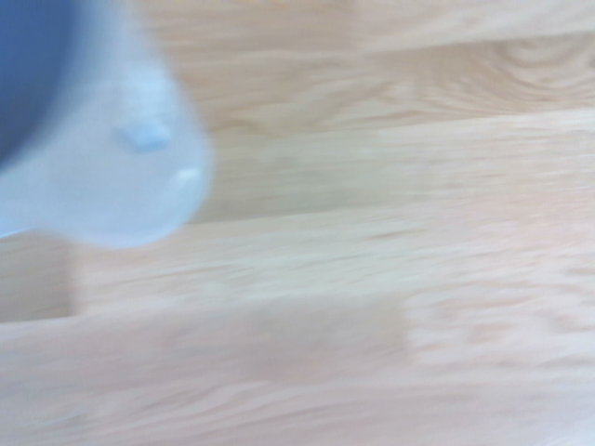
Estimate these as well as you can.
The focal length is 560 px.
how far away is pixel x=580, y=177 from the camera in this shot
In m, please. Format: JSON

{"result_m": 0.352}

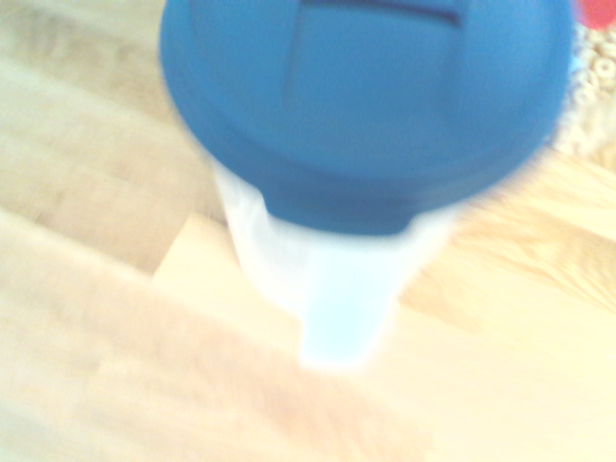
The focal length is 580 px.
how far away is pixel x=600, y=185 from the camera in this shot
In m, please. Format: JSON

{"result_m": 0.402}

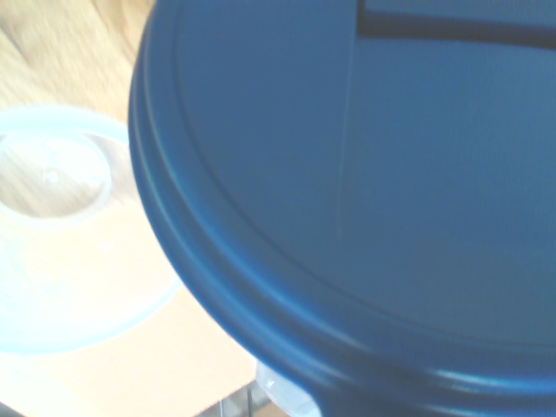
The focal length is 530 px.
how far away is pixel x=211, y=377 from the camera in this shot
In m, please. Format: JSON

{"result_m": 0.593}

